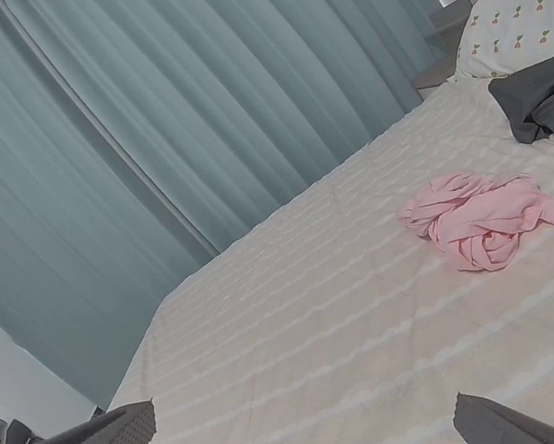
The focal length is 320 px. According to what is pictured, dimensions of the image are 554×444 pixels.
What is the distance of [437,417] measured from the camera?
26.8cm

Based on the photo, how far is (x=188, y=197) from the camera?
156.6 centimetres

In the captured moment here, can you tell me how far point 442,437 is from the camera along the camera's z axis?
24.6cm

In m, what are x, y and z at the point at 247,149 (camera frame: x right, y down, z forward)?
(-0.142, -0.344, 1.511)

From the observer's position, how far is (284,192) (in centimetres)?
158.3

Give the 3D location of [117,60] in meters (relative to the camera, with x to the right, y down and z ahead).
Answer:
(-0.754, -0.763, 1.345)

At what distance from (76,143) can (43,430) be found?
1811 mm

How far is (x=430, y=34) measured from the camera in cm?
141.4

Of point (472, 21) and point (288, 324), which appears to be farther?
point (472, 21)

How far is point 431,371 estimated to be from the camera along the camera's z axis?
31.6 centimetres

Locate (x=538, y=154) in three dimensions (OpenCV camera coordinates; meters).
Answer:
(0.458, -0.128, 0.456)

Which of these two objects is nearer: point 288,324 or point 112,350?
point 288,324

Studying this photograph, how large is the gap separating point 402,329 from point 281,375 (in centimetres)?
21.9

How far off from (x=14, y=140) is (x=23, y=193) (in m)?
0.288

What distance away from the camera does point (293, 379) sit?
0.470m

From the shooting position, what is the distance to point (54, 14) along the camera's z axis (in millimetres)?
1246

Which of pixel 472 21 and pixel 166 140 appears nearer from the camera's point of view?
pixel 472 21

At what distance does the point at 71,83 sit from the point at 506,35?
178.7 cm

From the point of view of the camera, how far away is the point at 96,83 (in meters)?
1.370

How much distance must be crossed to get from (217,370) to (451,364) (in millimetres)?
505

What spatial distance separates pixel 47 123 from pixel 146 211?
2.296ft

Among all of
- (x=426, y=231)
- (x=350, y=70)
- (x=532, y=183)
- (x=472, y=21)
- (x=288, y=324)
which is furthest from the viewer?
(x=350, y=70)

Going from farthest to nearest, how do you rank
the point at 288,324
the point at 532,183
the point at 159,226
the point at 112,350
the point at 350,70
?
the point at 112,350, the point at 159,226, the point at 350,70, the point at 288,324, the point at 532,183
